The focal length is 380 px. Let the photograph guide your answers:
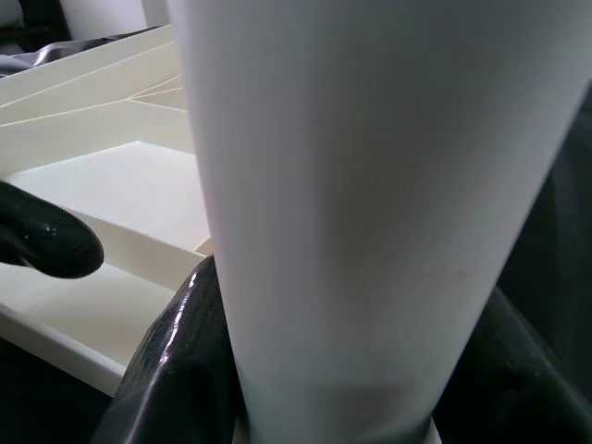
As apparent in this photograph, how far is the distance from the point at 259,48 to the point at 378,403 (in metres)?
0.05

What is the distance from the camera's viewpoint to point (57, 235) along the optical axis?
0.369 feet

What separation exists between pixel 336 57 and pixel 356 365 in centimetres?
4.1

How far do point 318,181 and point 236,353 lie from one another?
3.2 cm

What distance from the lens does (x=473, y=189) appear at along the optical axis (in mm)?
49

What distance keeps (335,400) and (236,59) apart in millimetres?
49

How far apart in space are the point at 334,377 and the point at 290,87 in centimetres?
4.0

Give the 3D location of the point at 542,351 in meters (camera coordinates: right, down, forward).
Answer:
(0.038, 0.021, 0.058)

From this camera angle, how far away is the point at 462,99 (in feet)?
0.14

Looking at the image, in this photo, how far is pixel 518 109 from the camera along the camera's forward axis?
4.5 centimetres

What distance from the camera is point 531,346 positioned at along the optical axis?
57 mm

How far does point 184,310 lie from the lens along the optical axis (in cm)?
6.2

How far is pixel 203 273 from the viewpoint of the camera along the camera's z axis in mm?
70

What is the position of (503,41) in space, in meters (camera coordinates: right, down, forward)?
(0.023, -0.019, 0.040)

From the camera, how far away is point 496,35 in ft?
0.13

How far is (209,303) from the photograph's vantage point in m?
0.06

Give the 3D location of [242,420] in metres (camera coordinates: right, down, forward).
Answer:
(-0.009, 0.035, 0.065)
